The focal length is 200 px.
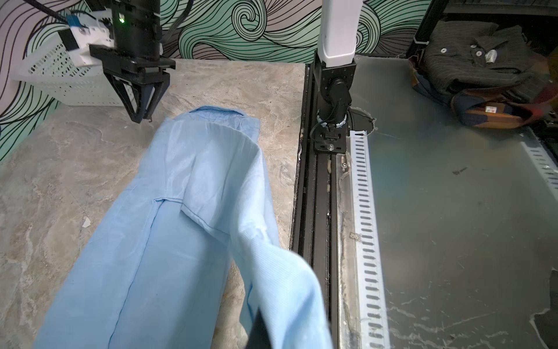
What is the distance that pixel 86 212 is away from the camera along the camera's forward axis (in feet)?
1.286

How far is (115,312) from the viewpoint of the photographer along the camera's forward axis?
0.922 ft

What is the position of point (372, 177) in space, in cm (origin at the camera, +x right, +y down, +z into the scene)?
(20.2, -0.2, 40.4)

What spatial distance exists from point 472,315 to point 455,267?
0.199ft

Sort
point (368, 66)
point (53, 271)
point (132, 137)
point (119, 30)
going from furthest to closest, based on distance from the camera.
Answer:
1. point (368, 66)
2. point (132, 137)
3. point (53, 271)
4. point (119, 30)

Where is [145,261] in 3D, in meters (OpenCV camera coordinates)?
(-0.212, 0.126, 0.320)

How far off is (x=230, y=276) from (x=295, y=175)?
21.9 cm

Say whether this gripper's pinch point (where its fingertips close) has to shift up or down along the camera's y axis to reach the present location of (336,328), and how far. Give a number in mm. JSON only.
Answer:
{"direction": "down", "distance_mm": 150}

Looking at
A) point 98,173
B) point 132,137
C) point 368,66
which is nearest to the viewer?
point 98,173

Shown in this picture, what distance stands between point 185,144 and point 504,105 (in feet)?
2.376

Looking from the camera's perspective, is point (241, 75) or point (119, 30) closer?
point (119, 30)

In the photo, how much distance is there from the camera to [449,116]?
485mm

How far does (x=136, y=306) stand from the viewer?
0.291 meters

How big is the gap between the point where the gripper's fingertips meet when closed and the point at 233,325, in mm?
256

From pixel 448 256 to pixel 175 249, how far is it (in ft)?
1.503

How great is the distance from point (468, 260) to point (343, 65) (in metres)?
0.368

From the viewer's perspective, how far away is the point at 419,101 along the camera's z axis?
51.5cm

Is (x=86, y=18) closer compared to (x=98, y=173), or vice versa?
(x=86, y=18)

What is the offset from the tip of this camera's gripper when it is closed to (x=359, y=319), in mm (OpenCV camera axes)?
(125, 141, 190)

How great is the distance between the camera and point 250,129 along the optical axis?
18.46 inches

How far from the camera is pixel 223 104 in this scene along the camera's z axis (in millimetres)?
544

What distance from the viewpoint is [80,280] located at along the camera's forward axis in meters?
0.302

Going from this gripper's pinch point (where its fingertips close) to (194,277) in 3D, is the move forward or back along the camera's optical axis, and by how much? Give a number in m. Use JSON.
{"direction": "forward", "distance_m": 0.217}

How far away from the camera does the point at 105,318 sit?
280 mm

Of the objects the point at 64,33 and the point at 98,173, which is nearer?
the point at 64,33

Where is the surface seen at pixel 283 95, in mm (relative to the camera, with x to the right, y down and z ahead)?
(25, -220, 554)

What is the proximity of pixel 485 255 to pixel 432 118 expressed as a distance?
0.305 metres
